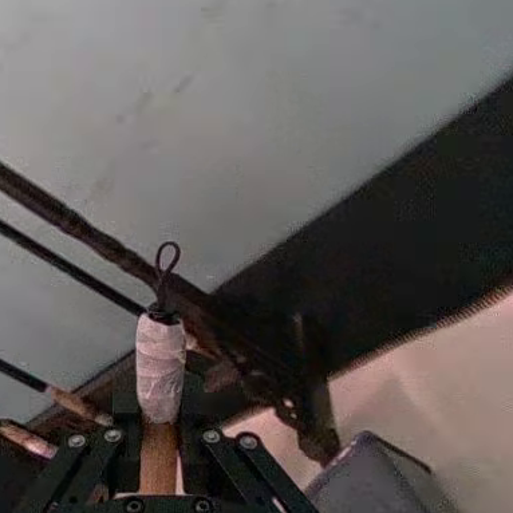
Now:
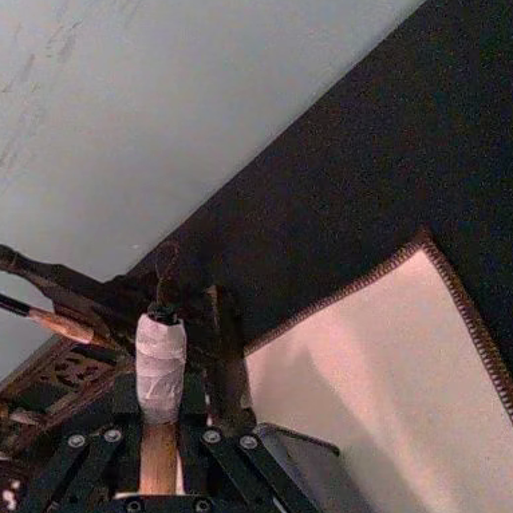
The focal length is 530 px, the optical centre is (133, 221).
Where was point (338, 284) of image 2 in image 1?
[429, 319]
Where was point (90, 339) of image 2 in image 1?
[192, 346]
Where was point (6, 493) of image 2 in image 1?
hidden
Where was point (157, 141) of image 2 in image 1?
[249, 177]
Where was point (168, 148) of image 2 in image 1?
[258, 184]
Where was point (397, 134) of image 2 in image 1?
[491, 186]
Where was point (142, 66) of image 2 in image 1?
[247, 107]
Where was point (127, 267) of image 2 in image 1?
hidden
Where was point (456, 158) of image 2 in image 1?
out of view
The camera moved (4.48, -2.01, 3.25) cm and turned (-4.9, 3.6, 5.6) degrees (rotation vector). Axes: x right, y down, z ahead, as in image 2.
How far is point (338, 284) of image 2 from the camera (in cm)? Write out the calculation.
Same point in image 1: (429, 319)
Lens distortion: small
With the camera's turn undone = (429, 319) rotated by (4.9, -3.6, -5.6) degrees = (390, 244)
Disparity in x = 390 - 338 = 52 px
Pixels from centre = 390 - 133 = 257 px
Depth = (focal length * move right - pixels from centre * move ahead) / disparity = (530 * 4.48 - 257 * 3.25) / 52 = (2374.4 - 835.25) / 52 = 1539.15 / 52 = 29.6 cm
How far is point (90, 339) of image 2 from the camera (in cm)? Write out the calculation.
Same point in image 1: (192, 346)
Lens distortion: small
With the camera's turn undone = (192, 346) rotated by (4.9, -3.6, -5.6) degrees = (167, 294)
Disparity in x = 167 - 90 = 77 px
Pixels from centre = 167 - 133 = 34 px
Depth = (focal length * move right - pixels from centre * move ahead) / disparity = (530 * 4.48 - 34 * 3.25) / 77 = (2374.4 - 110.5) / 77 = 2263.9 / 77 = 29.4 cm
